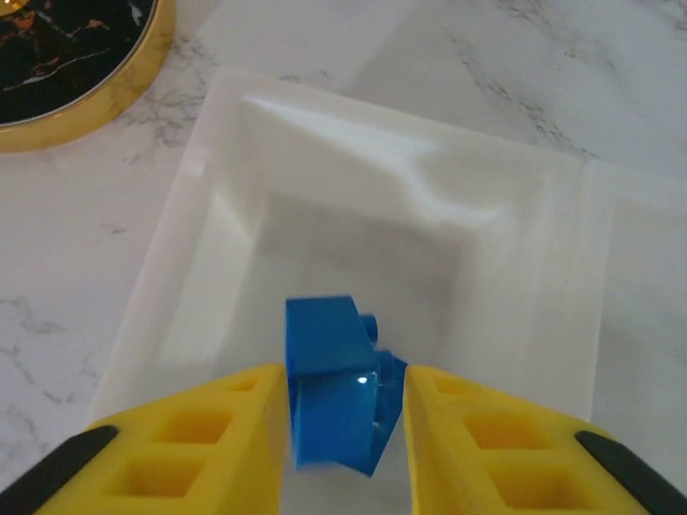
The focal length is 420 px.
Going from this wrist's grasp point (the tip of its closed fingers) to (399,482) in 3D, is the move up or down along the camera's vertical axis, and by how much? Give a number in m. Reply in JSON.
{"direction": "down", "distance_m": 0.068}

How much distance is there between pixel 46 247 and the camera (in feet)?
0.644

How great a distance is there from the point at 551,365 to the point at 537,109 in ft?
0.519

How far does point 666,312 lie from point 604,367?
1.67 inches

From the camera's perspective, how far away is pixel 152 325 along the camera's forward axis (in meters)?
0.119

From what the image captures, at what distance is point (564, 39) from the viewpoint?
0.235m

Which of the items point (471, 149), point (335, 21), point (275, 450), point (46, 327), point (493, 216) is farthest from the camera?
point (335, 21)

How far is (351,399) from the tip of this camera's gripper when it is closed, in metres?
0.005

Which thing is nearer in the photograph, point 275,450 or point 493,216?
point 275,450

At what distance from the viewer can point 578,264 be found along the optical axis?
4.92 inches

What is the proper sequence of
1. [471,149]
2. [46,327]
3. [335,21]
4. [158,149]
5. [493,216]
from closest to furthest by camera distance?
[471,149]
[493,216]
[46,327]
[158,149]
[335,21]

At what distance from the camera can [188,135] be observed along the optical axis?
212mm

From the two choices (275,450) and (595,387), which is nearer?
(275,450)

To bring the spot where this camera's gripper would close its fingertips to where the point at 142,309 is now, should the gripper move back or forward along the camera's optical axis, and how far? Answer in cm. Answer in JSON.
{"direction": "forward", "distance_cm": 2.3}

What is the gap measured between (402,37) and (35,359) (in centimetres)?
24.2

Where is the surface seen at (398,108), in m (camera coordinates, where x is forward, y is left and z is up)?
(0.221, -0.030, 0.077)

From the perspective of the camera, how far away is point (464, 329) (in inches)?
7.71

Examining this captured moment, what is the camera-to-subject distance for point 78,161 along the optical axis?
20.6 centimetres

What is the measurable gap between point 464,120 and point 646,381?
0.505ft

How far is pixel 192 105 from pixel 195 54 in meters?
0.031

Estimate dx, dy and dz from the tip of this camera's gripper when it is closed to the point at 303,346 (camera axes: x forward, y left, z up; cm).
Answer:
(0.8, 1.0, 0.8)

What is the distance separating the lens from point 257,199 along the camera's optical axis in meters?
0.193

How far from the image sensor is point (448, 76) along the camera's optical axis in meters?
0.226

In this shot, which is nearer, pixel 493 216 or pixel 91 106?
pixel 493 216

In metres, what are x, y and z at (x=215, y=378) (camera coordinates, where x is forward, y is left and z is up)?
(0.185, 0.056, -0.054)

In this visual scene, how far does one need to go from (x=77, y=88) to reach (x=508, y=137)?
213mm

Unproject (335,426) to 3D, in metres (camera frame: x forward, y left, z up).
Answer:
(0.100, 0.002, -0.041)
